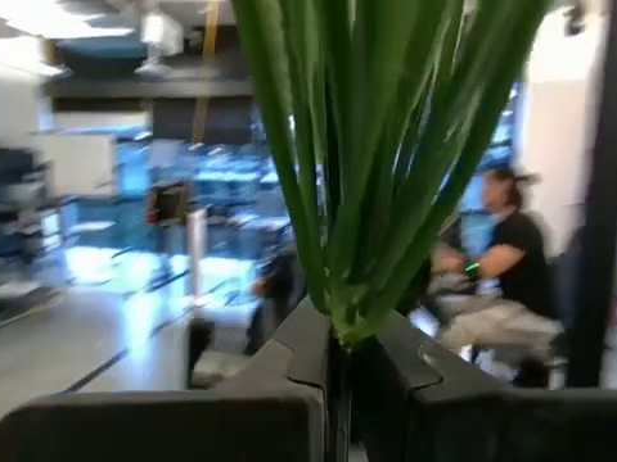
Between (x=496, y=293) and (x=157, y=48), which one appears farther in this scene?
(x=157, y=48)

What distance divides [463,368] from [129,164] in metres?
5.40

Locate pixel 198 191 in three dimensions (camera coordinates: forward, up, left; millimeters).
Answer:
(4739, 446, 1255)

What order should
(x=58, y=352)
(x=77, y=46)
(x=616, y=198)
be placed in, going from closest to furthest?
(x=616, y=198) → (x=58, y=352) → (x=77, y=46)

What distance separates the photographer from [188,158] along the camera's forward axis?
487.6 cm

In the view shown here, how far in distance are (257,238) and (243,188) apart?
64.2cm

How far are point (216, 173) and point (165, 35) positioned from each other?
1.60 m

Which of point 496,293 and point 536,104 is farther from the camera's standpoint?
point 536,104

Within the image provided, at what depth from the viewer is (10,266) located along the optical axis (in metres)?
4.08

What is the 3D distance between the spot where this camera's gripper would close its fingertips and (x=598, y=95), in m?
0.48

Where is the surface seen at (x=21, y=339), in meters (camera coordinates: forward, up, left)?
(3.132, -0.838, 2.215)

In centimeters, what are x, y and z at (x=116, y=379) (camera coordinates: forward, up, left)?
(263.2, -95.6, 123.7)

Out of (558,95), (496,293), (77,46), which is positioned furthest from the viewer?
(77,46)

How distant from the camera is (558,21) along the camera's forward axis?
13.460ft

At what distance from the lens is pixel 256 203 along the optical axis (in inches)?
185.67

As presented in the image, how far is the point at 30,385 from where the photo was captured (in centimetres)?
251.9

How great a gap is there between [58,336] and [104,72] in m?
3.22

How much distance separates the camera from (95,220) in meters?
4.98

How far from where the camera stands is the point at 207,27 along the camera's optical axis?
4.73 metres

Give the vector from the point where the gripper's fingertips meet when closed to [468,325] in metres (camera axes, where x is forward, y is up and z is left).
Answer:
(2.023, -0.464, -0.810)

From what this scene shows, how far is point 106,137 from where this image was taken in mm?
4924

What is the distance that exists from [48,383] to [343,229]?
3.11 m

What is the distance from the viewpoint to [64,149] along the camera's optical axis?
4956mm

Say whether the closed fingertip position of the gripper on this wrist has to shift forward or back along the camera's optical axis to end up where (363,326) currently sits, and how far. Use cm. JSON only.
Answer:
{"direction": "back", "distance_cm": 3.1}

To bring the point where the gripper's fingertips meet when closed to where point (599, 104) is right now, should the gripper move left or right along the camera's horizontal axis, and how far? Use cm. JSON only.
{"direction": "right", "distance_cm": 30.3}

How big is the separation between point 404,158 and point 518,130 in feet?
15.96

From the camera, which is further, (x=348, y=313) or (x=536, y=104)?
(x=536, y=104)
